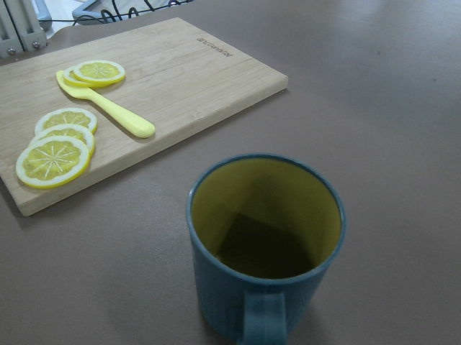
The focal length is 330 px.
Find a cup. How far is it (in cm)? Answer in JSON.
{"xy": [266, 222], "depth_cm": 23.4}
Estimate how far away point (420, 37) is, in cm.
57.5
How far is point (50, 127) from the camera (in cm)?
32.7
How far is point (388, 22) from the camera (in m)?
0.616
